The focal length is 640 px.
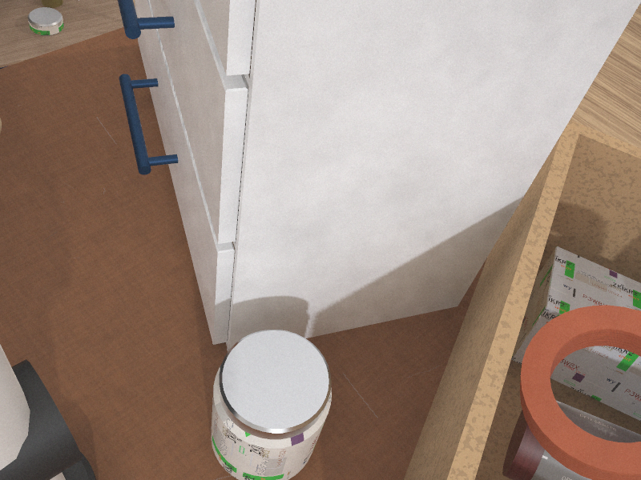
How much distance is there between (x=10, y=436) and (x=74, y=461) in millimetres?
54

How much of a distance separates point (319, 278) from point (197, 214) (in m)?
0.11

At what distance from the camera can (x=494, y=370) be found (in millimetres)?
380

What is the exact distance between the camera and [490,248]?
0.54m

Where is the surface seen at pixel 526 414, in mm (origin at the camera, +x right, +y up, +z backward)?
(133, -113, -417)

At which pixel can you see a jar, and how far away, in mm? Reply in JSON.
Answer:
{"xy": [269, 405], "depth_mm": 415}

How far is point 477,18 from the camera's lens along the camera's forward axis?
33.5 centimetres

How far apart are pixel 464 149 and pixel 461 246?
0.403 ft

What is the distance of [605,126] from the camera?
2.29 m

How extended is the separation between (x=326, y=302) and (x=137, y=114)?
0.25 metres

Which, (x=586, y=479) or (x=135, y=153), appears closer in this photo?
(x=586, y=479)

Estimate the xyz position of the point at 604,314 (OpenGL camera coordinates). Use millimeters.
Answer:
(190, -50, -430)

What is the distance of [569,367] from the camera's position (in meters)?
0.54

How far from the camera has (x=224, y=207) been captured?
15.94 inches

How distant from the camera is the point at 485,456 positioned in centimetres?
52.3

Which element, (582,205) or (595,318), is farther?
(582,205)

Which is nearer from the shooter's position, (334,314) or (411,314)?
(334,314)

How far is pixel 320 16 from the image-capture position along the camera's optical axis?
0.30 meters
